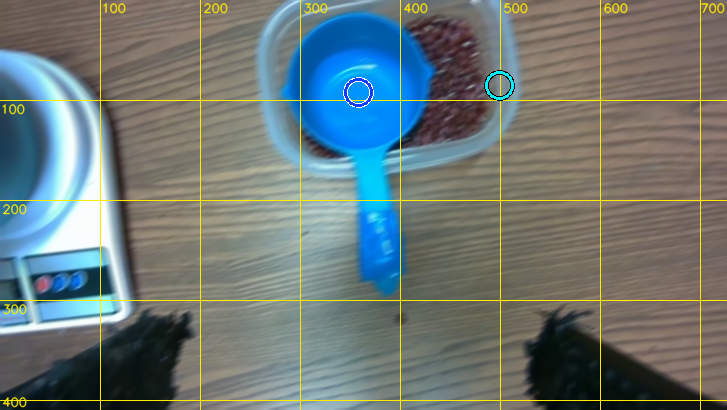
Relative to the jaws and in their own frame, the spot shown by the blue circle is 0.3 cm left, 3.3 cm up and 20.5 cm forward.
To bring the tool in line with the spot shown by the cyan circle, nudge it right.
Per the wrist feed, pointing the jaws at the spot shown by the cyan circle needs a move up.
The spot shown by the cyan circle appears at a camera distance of 23.7 cm.
